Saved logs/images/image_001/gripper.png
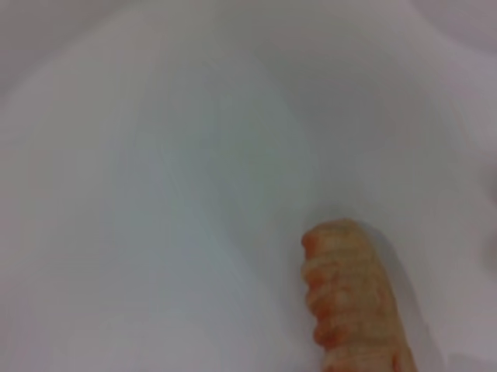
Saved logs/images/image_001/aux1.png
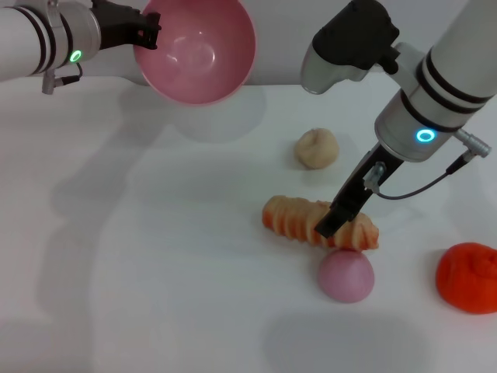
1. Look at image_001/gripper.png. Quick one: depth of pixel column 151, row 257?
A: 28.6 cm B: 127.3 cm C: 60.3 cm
A: 28.6 cm
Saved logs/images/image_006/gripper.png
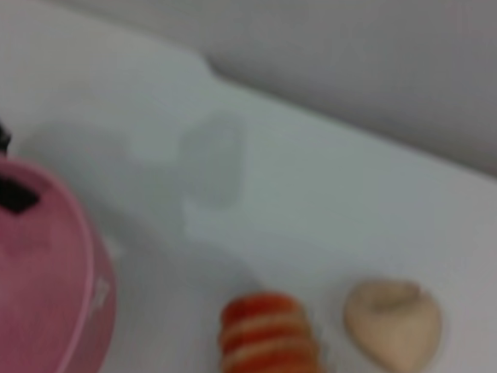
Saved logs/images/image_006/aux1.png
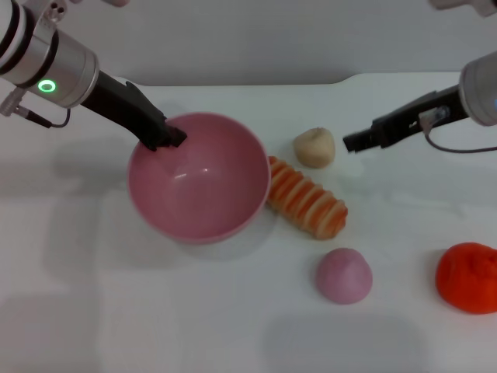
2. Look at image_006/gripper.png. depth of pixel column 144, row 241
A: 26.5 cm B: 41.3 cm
B: 41.3 cm
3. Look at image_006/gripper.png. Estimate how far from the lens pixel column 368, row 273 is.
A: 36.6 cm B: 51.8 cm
A: 36.6 cm
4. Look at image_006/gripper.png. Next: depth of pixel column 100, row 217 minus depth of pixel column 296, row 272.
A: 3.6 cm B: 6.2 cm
B: 6.2 cm
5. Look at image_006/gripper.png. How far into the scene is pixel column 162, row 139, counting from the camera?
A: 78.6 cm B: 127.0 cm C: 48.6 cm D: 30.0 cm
C: 48.6 cm
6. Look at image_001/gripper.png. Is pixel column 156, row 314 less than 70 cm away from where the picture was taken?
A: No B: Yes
B: Yes
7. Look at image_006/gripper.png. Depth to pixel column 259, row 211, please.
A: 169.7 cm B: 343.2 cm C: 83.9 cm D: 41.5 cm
D: 41.5 cm
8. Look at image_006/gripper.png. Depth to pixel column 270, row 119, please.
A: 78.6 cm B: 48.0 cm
B: 48.0 cm
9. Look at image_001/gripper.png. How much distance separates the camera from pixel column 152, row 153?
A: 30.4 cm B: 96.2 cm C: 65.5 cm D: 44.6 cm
A: 30.4 cm
